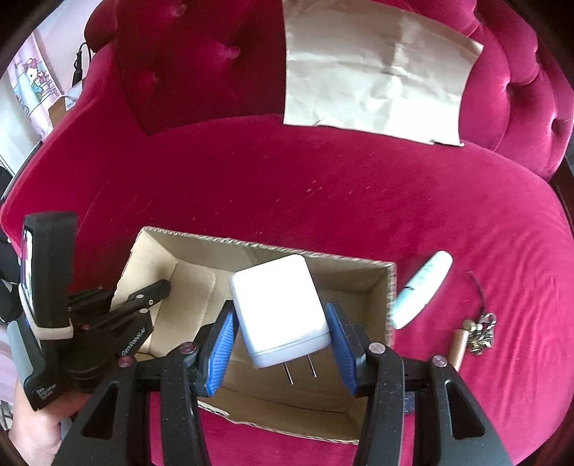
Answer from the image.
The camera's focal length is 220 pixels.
The distance of the cardboard box near <315, 408> from the white plug adapter near <276, 298> is about 0.125 m.
The actual distance between the brown tube near <455, 356> and the red velvet armchair seat near <174, 136> is close to 0.548 m.
The white plug adapter near <276, 298> is approximately 0.040 m in width.
